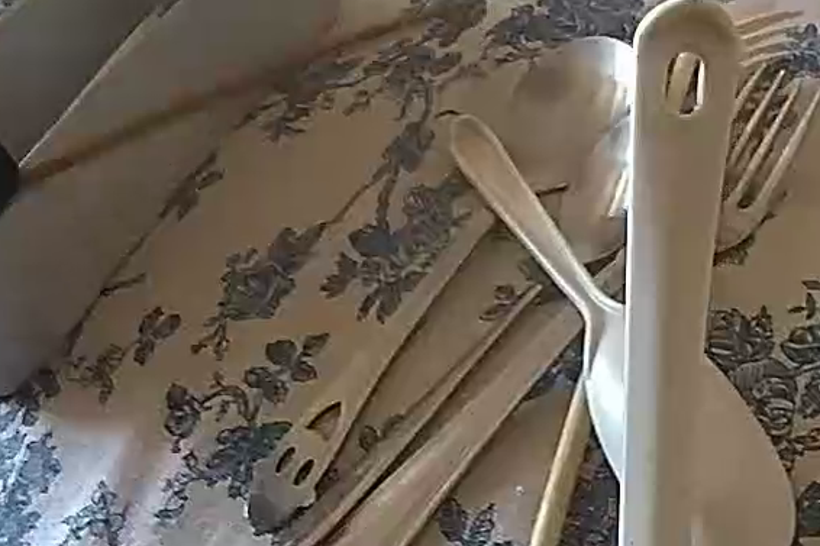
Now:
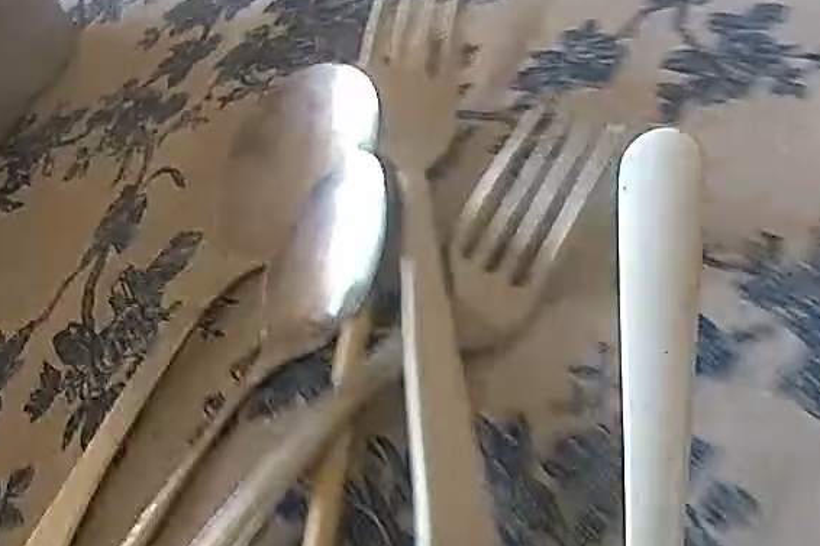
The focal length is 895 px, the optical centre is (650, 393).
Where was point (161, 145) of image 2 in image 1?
[441, 92]
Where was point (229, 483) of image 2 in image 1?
[514, 349]
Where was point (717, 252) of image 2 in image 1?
out of view
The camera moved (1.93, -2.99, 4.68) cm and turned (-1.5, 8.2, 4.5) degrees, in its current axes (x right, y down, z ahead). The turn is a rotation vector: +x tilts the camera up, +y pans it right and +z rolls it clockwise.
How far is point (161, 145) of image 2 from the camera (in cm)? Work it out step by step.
Same point in image 1: (441, 92)
Lens distortion: too large to triangulate
Estimated depth ≈ 21.0 cm
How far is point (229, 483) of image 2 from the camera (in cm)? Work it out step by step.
Same point in image 1: (514, 349)
Lens distortion: too large to triangulate
Estimated depth ≈ 16.0 cm
